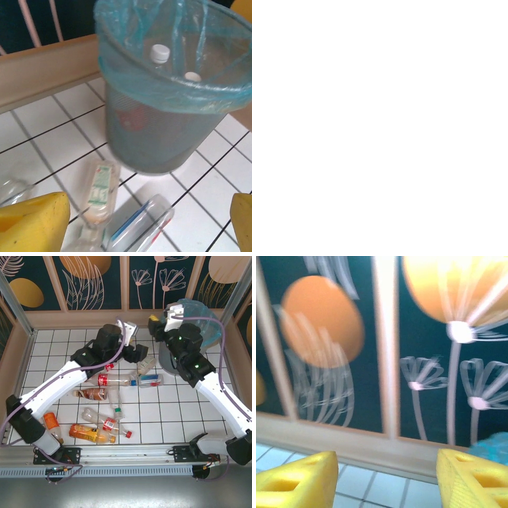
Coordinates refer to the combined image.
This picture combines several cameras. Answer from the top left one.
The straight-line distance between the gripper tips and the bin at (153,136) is twenty-three centimetres.
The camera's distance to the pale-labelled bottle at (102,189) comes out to thirty-six centimetres.
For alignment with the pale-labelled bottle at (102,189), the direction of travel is left.
